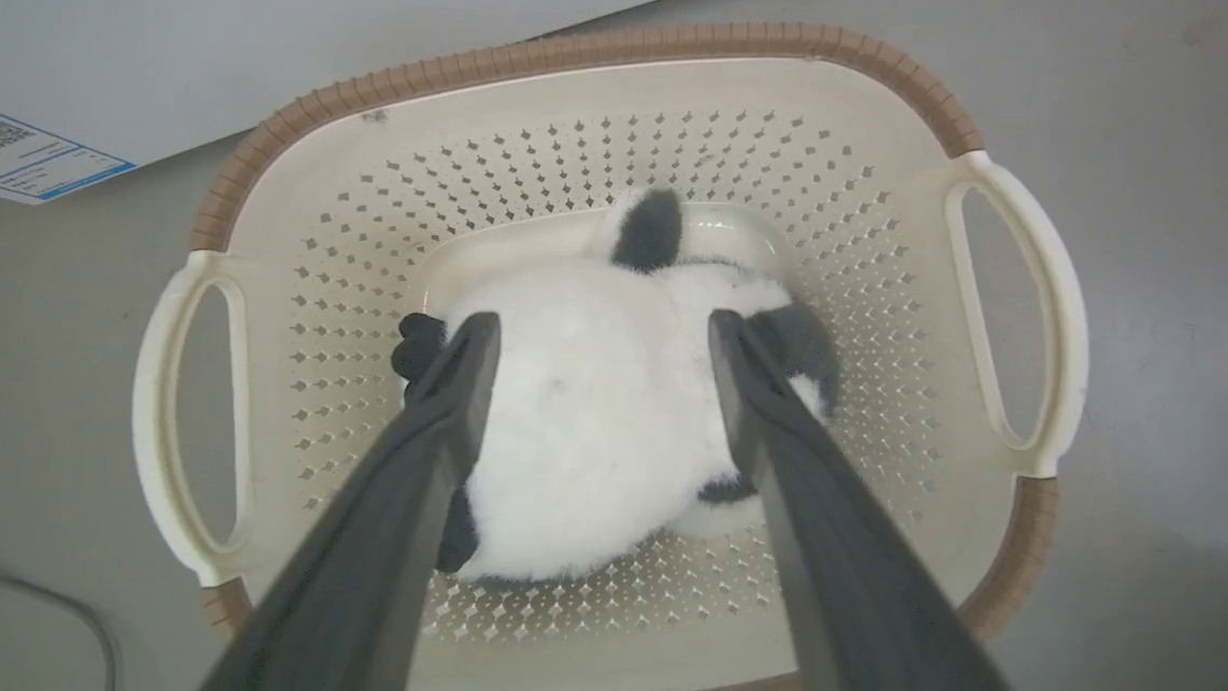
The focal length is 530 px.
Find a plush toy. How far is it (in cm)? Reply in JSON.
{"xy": [603, 468], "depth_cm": 20.6}
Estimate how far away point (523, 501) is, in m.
0.20
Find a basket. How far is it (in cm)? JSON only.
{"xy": [784, 118], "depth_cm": 23.9}
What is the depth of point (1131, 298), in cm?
33.8
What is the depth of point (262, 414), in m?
0.21
